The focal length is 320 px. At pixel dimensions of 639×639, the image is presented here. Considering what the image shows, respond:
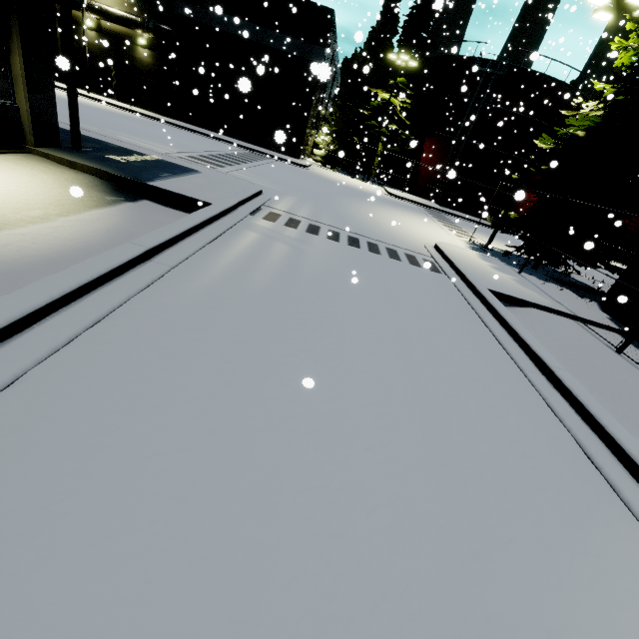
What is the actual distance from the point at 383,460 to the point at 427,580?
3.33 feet

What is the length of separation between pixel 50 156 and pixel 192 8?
2688 cm

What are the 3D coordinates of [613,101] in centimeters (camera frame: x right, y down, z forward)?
(1142, -847, 1241)

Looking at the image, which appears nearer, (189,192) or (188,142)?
(189,192)

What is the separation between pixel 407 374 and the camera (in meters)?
4.74

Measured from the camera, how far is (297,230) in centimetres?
988

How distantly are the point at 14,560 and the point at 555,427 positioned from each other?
19.5 feet

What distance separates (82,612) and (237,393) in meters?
1.93

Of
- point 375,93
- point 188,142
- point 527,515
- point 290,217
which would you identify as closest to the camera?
point 527,515

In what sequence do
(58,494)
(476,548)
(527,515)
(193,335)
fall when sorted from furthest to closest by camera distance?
(193,335) > (527,515) > (476,548) > (58,494)

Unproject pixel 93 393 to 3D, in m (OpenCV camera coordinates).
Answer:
(-2.12, 0.70, 3.00)

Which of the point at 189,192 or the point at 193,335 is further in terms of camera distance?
the point at 189,192

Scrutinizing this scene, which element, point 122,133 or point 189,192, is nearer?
point 189,192

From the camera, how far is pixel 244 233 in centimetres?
821

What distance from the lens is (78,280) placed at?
3.93m

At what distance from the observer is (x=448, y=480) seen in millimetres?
3289

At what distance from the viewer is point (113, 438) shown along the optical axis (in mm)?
2672

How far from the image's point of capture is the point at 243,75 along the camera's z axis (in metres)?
27.5

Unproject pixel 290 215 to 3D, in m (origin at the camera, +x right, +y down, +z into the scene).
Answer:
(-1.05, -3.72, 11.38)

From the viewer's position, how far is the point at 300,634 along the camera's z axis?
1.97 meters

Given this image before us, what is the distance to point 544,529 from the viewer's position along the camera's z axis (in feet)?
10.2

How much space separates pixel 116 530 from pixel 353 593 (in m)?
1.68

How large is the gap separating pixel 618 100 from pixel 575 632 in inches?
684
